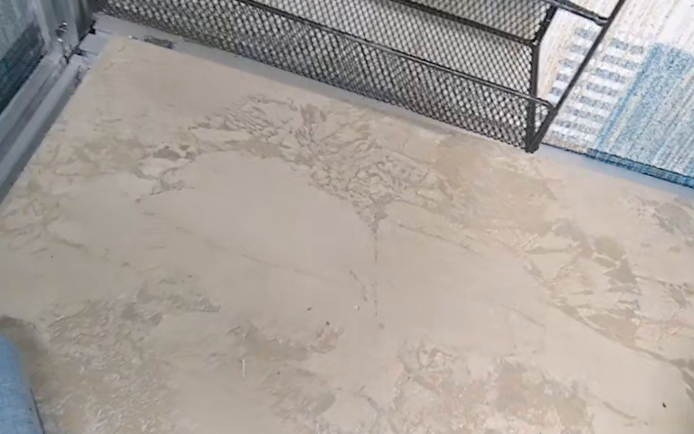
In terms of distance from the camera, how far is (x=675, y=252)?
1.640ft

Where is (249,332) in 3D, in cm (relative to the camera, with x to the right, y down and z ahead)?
(-6.4, 7.3, 38.4)

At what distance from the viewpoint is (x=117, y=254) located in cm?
40.6

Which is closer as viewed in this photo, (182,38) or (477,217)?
(477,217)

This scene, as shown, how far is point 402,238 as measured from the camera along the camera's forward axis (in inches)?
17.98

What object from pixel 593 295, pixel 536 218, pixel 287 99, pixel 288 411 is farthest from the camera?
pixel 287 99

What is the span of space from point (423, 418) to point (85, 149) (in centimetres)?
31.1

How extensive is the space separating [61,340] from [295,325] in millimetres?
142

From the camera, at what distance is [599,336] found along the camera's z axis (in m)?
0.428

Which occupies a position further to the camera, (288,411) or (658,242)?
(658,242)

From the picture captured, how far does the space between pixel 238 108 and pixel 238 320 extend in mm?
197

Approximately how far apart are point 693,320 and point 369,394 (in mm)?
289

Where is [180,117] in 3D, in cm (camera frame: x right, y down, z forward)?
(-13.4, -7.3, 49.7)

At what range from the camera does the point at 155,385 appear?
352mm

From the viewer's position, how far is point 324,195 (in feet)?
1.548

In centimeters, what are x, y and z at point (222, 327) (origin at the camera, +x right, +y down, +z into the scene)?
(-8.1, 6.9, 38.3)

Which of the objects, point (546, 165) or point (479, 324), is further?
point (546, 165)

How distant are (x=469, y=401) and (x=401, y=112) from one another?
0.891 feet

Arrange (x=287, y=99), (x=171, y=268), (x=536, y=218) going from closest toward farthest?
(x=171, y=268)
(x=536, y=218)
(x=287, y=99)

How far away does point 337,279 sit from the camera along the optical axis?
1.387ft

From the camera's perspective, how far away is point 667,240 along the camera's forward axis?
19.95 inches

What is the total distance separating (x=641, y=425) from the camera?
38.5 centimetres

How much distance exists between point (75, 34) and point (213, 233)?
0.247 meters
